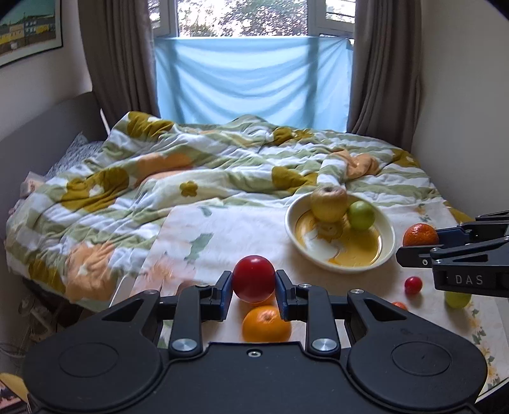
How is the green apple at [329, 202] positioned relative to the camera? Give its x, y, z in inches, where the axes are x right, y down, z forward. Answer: (4.9, -1.3, 15.0)
